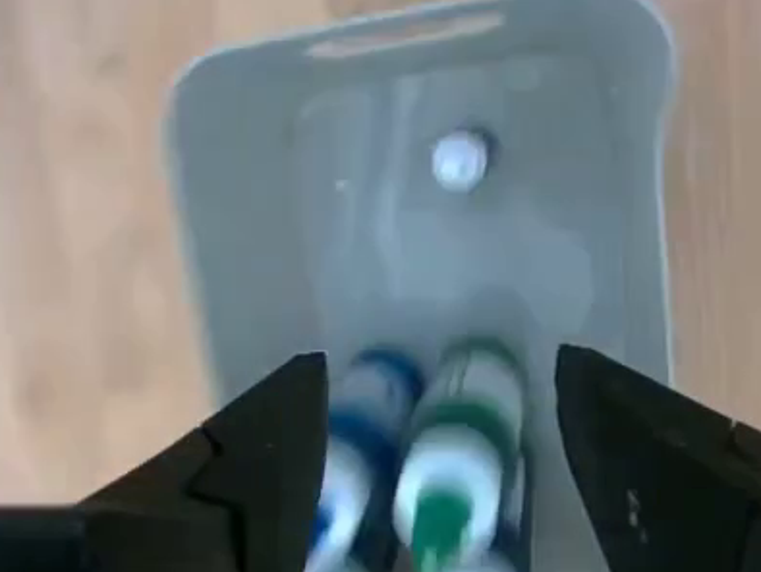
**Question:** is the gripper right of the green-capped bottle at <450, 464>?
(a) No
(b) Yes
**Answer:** a

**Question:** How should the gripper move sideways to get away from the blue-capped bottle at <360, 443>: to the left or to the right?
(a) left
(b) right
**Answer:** b

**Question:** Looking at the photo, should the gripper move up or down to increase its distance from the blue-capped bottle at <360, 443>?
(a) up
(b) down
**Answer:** a

